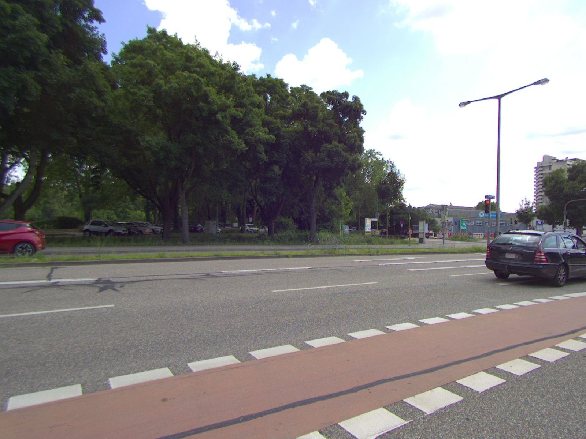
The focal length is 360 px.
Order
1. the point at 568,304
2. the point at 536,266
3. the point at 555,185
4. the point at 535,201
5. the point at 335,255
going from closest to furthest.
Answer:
1. the point at 568,304
2. the point at 536,266
3. the point at 335,255
4. the point at 555,185
5. the point at 535,201

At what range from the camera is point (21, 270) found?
9.09m

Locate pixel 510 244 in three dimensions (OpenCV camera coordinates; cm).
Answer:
(563, 61, 923)

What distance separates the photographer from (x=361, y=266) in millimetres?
11508

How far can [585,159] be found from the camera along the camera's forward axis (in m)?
50.3

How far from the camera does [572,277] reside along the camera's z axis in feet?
33.7

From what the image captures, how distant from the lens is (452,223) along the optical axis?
201 ft

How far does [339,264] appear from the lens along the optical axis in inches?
470

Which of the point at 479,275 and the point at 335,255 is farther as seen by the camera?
the point at 335,255

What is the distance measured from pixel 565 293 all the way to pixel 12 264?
45.8 ft

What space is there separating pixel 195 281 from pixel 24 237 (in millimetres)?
10131

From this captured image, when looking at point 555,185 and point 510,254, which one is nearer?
point 510,254

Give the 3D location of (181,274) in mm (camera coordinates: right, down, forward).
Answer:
(-2826, 1340, 9240)

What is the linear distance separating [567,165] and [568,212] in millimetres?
8012

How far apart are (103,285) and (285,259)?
6.46 m

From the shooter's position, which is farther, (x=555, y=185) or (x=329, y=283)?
(x=555, y=185)

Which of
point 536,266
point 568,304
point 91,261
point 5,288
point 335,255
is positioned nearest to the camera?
point 568,304

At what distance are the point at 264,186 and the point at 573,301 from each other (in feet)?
69.5

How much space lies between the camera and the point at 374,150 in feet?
237

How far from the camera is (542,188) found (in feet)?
174

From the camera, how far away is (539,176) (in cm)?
5559

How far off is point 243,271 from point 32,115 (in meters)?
16.4

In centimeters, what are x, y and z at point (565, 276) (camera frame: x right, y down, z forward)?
(815, 163, 1060)
